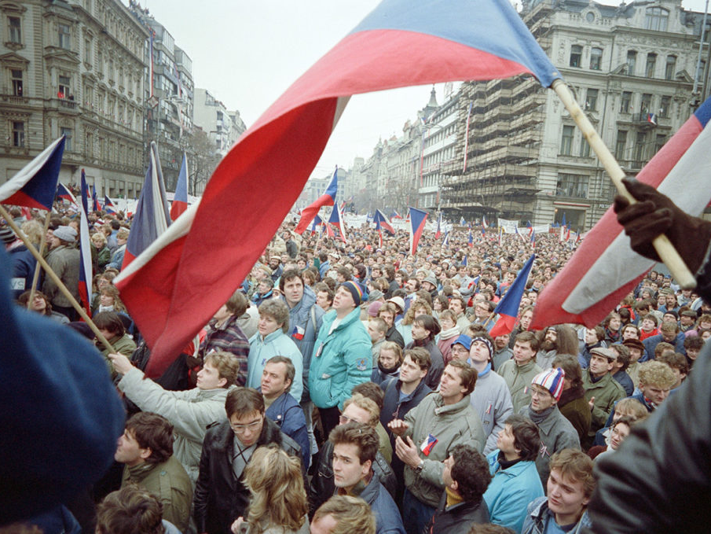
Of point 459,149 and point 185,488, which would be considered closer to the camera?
point 185,488

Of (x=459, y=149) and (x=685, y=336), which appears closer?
(x=685, y=336)

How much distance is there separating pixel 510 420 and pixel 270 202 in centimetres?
243

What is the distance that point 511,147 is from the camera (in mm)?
52828

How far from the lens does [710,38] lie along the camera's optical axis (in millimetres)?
25760

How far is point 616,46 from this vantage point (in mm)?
48022

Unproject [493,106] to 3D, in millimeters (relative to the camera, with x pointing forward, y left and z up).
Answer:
(60764, -18281, 21188)

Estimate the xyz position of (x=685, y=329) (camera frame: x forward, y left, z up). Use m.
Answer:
(8.77, -6.30, -1.19)

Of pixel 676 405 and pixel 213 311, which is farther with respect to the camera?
pixel 213 311

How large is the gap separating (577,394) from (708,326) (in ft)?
13.0

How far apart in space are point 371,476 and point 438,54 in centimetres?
264

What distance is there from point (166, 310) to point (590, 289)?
225 centimetres

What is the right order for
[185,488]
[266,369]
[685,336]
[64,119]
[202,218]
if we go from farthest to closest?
[64,119], [685,336], [266,369], [185,488], [202,218]

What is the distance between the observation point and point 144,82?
198 ft

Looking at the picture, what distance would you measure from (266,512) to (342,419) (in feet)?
3.71

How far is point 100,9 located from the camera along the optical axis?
44345 mm

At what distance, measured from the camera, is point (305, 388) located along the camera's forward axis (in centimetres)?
545

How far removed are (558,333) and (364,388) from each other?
3.11 m

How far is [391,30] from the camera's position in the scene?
7.32 ft

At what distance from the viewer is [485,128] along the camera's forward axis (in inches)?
2507

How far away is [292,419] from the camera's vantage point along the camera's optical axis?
12.6 ft

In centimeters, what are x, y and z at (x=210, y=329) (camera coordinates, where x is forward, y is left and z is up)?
(532, 168, -72)

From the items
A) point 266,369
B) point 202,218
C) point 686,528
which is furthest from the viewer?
point 266,369
